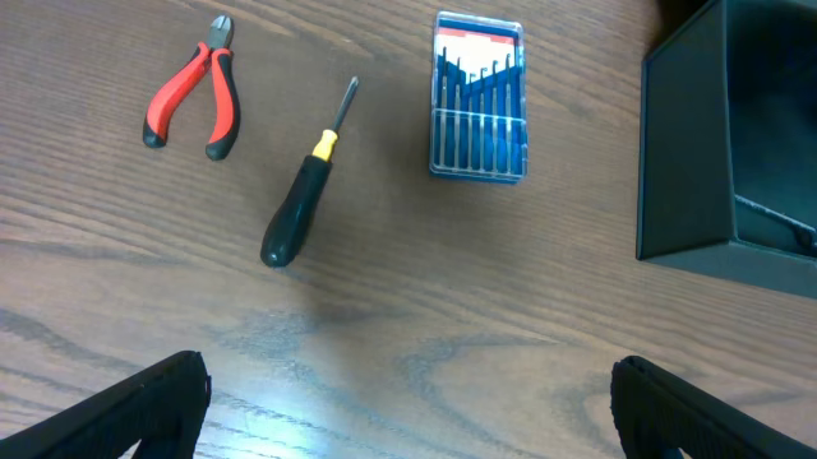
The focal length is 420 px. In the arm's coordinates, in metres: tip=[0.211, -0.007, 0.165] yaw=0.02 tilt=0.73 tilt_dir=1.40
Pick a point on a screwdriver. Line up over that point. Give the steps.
Screwdriver: pixel (287, 228)
Spot straight below the gripper: (363, 352)
Offset right in the picture ≈ -0.051 m
Offset up in the picture ≈ 0.075 m
Picture right, in the arm's axes = (cos(yaw), sin(yaw)) = (cos(0.02), sin(0.02)) = (1.000, 0.020)
Picture up, in the arm's axes = (-sin(yaw), cos(yaw)) = (-0.020, 1.000)
Move = offset right · picture right + offset up · picture up = -0.051 · (1.000, 0.020) + 0.075 · (-0.020, 1.000) = (-0.052, 0.074) m
New position = tip + move = (0.211, -0.007) + (-0.052, 0.074) = (0.159, 0.067) m
Distance to move = √((-0.052)² + 0.074²) = 0.090 m
Lined up before the move (within 0.02 m)? 0.090 ≥ 0.02, so no
